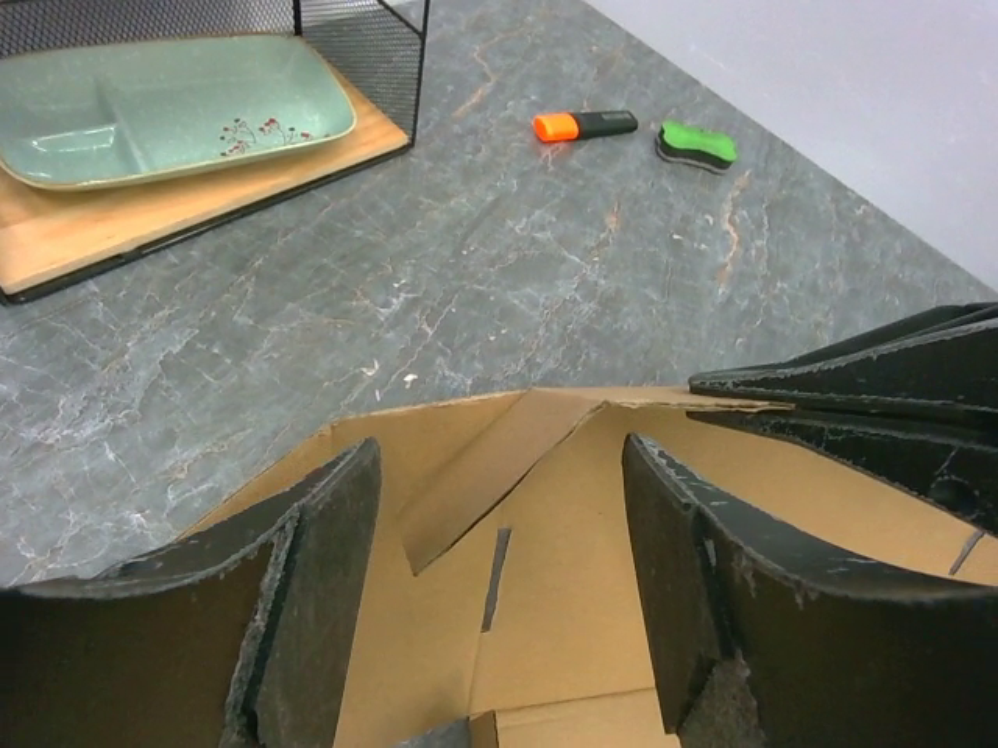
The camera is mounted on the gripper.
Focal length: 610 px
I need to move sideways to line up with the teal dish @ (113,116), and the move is 10 inches to the left.
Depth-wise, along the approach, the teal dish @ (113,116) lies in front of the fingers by 12 inches.
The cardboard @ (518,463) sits 6 inches from the camera.
